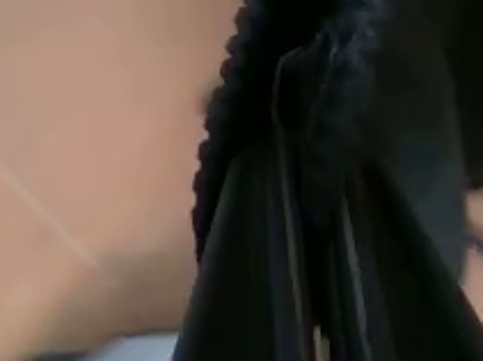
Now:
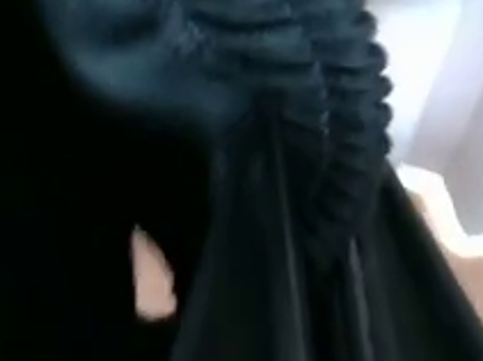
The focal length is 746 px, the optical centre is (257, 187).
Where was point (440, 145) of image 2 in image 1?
out of view
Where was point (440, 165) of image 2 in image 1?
out of view
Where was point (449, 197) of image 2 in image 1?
out of view
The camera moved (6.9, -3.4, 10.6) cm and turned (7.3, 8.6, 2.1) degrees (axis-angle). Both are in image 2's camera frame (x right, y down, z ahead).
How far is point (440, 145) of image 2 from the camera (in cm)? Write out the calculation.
Match in image 1: out of view, so can't triangulate
Depth by eye ≈ 120.2 cm
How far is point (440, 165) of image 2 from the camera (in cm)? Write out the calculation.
Match in image 1: out of view, so can't triangulate
Depth by eye ≈ 126.1 cm
